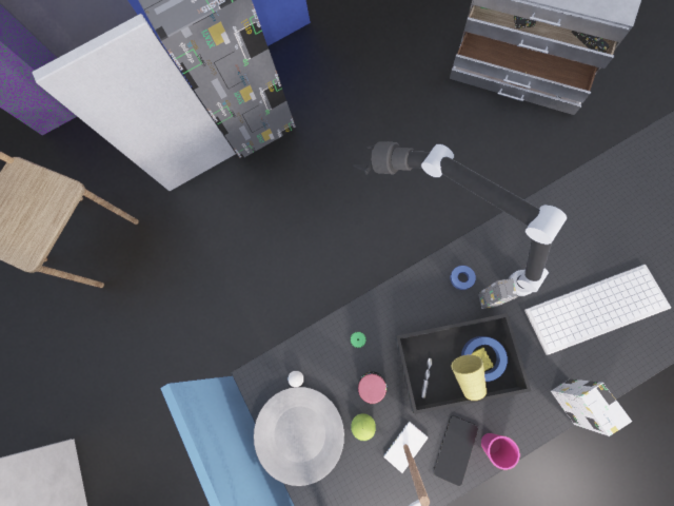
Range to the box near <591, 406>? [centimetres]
92.9 cm

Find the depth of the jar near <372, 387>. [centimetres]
102.8 cm

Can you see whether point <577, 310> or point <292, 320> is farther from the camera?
Point <292, 320>

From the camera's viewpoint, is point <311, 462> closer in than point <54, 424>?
Yes

